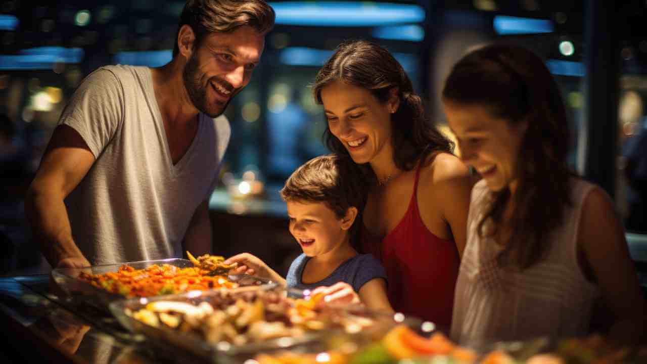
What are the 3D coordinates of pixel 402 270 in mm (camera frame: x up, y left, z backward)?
(-268, -238, -1976)

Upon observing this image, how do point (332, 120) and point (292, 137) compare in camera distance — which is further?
point (292, 137)

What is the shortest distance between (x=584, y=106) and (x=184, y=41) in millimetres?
3712

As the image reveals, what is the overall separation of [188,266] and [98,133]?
58 cm

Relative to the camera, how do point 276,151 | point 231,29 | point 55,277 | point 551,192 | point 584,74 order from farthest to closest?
point 276,151 > point 584,74 > point 231,29 > point 55,277 > point 551,192

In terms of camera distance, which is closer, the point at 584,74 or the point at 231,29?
the point at 231,29

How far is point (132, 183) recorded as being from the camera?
242 centimetres

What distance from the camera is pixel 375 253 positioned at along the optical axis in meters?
2.09

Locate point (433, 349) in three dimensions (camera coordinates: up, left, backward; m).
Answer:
(-0.29, -0.19, -1.14)

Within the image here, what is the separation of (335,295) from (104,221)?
120cm

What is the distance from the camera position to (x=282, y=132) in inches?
423

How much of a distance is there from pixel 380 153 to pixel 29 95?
7.23 metres

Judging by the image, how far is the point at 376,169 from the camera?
7.09ft

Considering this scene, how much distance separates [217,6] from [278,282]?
1.08m

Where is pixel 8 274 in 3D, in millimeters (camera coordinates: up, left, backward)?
(-751, 2567, -5320)

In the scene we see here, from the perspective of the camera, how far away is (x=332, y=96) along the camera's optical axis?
2010 mm

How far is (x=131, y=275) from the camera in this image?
1952 millimetres

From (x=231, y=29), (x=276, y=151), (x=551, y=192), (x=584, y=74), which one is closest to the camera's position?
(x=551, y=192)

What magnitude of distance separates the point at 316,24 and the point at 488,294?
27.6 feet

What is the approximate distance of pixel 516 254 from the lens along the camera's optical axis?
142cm

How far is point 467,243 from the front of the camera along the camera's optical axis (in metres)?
1.66

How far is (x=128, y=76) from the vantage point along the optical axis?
2469 mm

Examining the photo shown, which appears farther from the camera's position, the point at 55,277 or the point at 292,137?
the point at 292,137
